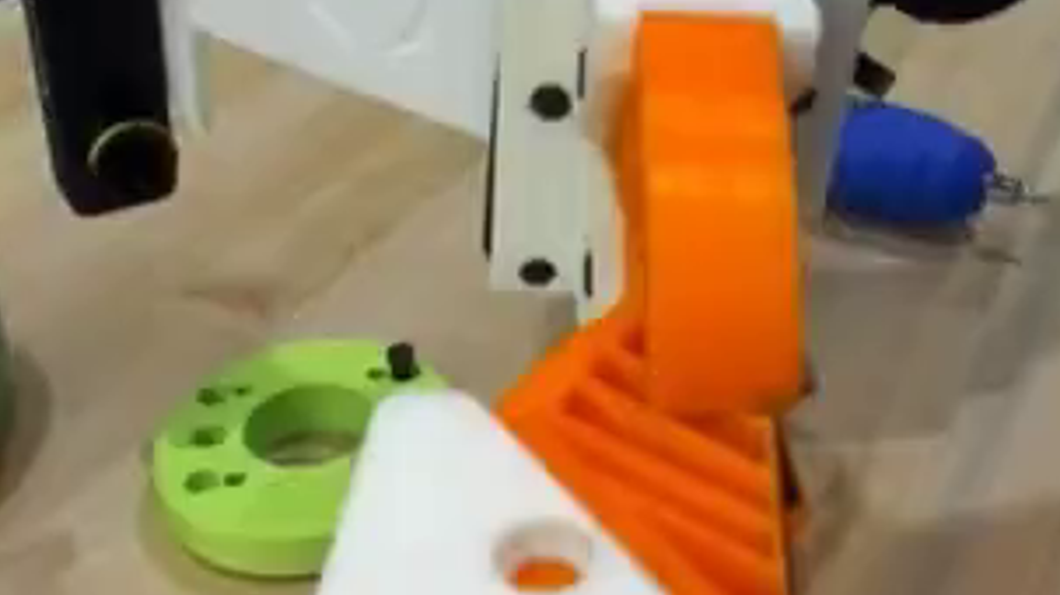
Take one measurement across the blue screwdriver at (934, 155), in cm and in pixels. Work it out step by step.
True size ≈ 4.3 cm
Endpoints: (934, 117), (934, 225)
Size in the image = 225 − 117 = 108 px
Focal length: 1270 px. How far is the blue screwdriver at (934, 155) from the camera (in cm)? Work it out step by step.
Depth = focal length × true size / size in the image = 1270 × 4.3 / 108 = 50.6 cm
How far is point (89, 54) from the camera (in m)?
0.284
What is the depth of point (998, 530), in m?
0.383
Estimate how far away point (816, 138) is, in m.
0.243
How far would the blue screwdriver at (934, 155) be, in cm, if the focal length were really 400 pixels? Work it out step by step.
Depth = focal length × true size / size in the image = 400 × 4.3 / 108 = 15.9 cm
